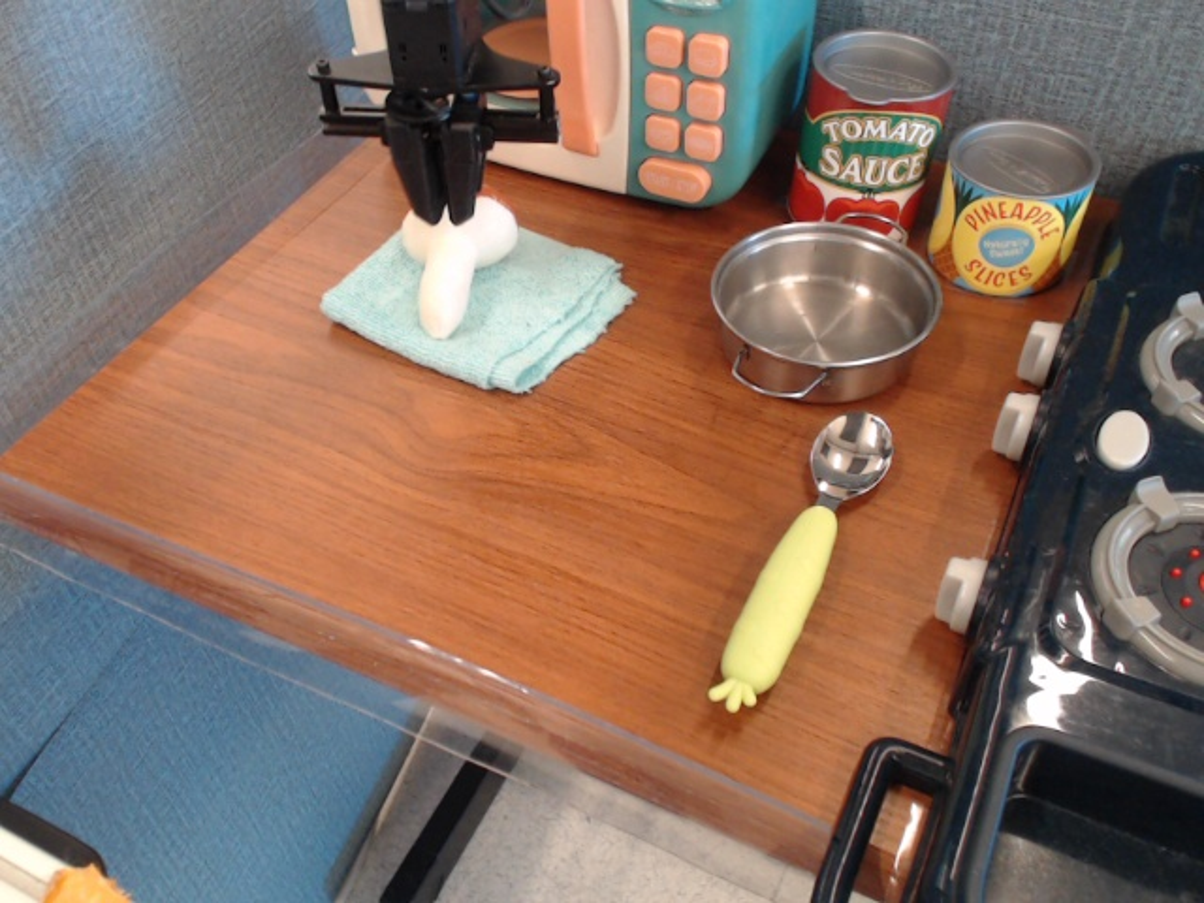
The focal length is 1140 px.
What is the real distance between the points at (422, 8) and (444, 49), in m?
0.018
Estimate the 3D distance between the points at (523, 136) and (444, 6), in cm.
6.5
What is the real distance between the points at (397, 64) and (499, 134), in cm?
5.1
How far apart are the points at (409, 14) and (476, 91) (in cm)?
4.0
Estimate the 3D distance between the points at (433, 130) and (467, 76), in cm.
2.9
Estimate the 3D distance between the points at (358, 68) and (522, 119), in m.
0.070
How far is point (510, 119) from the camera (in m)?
0.476
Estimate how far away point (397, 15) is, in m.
0.439
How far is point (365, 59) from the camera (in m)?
0.477
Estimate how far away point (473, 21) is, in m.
0.471
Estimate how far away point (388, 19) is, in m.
0.440
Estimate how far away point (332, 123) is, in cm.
48.5
